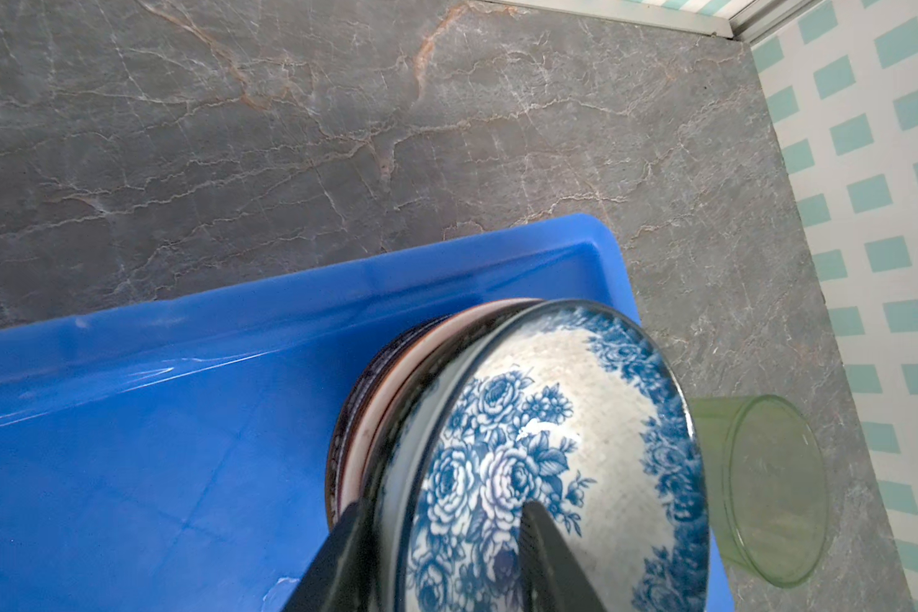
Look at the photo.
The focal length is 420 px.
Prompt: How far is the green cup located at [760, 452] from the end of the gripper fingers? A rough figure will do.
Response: Approx. 192mm.

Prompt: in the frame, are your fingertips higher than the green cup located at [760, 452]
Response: No.

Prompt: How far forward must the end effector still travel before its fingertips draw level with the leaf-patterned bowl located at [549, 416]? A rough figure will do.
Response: Approx. 53mm.

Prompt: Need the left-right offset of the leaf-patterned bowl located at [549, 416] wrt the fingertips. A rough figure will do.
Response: Right by 39mm.

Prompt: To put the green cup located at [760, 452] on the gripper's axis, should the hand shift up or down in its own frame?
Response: Down.

